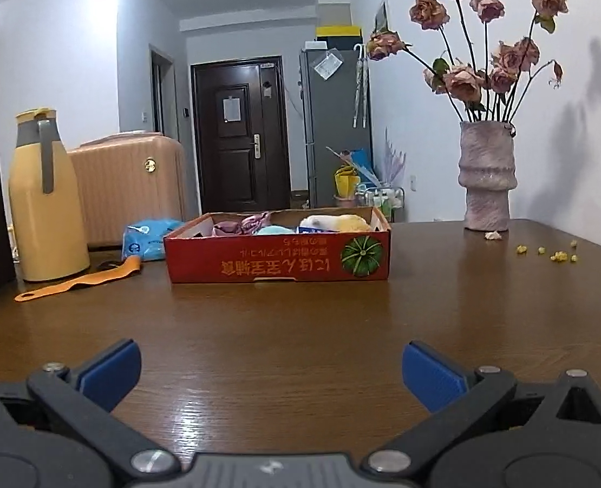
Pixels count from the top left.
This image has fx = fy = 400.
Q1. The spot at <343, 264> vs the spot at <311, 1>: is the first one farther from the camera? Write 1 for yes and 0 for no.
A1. 0

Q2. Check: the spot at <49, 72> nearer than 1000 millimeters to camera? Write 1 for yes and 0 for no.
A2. 0

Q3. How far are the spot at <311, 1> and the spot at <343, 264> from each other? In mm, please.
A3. It's about 4538 millimeters.

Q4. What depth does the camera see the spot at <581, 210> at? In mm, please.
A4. 730 millimeters from the camera.

